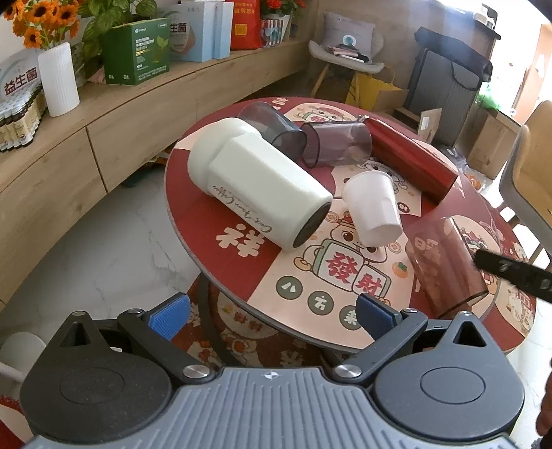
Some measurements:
**Work out how far the big white tumbler is from the camera's viewpoint.**
It's roughly 22.1 cm from the lens.

**Is pixel [292, 173] more in the foreground than pixel [258, 35]? Yes or no?**
yes

**How far into the scene is pixel [283, 265], counting from the camera?**
Roughly 24.9 cm from the viewpoint.

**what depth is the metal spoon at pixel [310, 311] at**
I can't see the metal spoon here.

**Where in the image can you see a wooden shelf?**
[104, 114]

**How far off is the grey cup at pixel [273, 124] from whoever took this picture?**
About 31.9 cm from the camera.

